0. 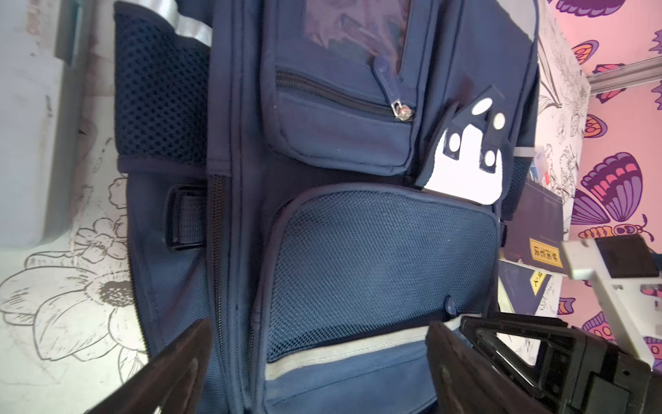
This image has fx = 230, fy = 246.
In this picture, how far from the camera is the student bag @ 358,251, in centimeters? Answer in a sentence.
The estimated depth of the student bag @ 358,251 from the camera is 15.0 cm.
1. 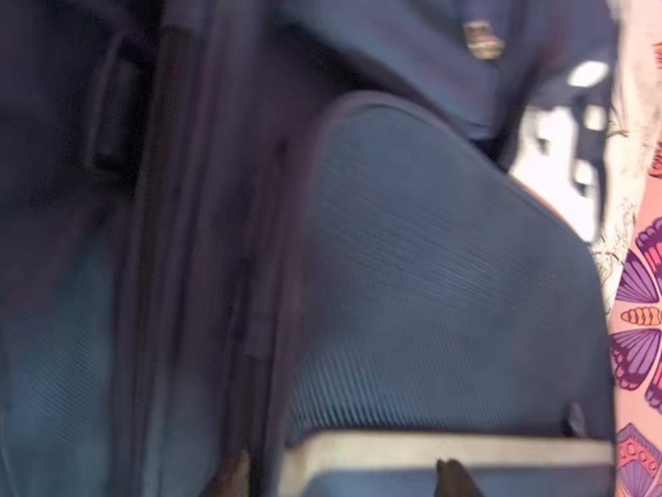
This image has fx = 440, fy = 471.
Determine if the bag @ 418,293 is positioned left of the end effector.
No.
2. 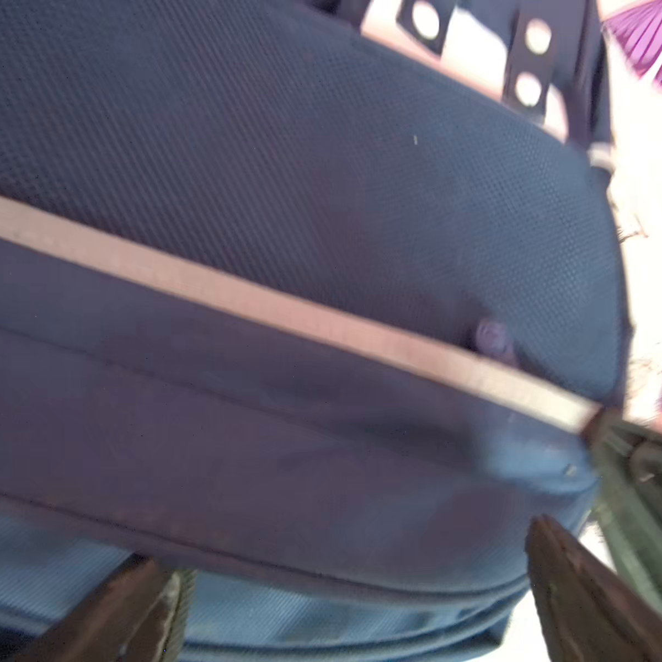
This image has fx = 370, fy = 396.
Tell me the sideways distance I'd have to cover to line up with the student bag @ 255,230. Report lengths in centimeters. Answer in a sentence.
Taken left-right from the claw, the student bag @ 255,230 is located 2.9 cm to the left.
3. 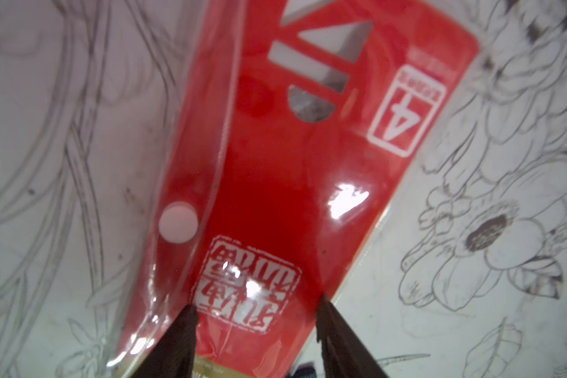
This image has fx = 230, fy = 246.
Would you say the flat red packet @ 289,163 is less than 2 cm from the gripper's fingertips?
No.
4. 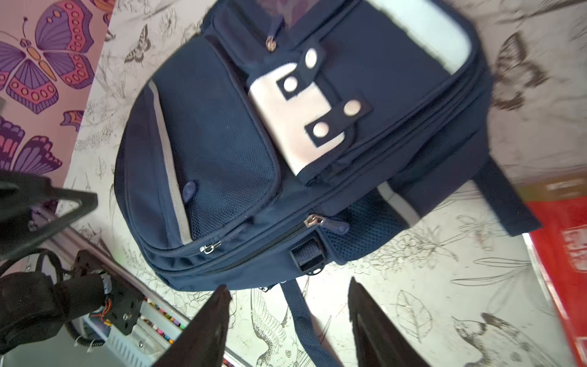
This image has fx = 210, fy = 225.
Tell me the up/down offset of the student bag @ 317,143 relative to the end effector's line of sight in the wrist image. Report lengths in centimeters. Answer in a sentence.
From the hand camera's perspective, the student bag @ 317,143 is offset from the gripper centerline by 3.2 cm up.
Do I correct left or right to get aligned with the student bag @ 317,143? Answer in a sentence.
Measured against the claw, the student bag @ 317,143 lies right.
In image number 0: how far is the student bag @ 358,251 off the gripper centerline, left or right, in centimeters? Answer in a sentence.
The side-to-side move that centers the gripper on the student bag @ 358,251 is 2.7 cm to the right.
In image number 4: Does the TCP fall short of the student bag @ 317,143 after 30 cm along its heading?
No.
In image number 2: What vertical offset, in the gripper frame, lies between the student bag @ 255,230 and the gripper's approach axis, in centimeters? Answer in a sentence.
Aligning the fingers with the student bag @ 255,230, as seen in the wrist camera, takes a vertical move of 6.3 cm up.
